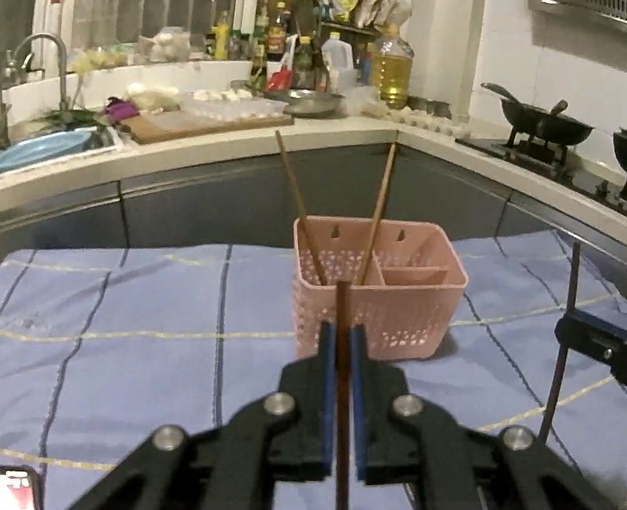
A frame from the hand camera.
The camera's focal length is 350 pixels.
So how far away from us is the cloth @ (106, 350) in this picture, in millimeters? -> Estimated at 308 millimeters.
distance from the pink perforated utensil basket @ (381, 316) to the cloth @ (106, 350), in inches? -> About 10.9 inches, straight-line.
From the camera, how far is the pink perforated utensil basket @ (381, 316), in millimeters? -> Roughly 313 millimeters.
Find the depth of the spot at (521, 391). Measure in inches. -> Approximately 12.4 inches.
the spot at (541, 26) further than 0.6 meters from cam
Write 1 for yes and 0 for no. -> 1
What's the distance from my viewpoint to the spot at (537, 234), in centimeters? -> Roughly 63.0 centimeters.
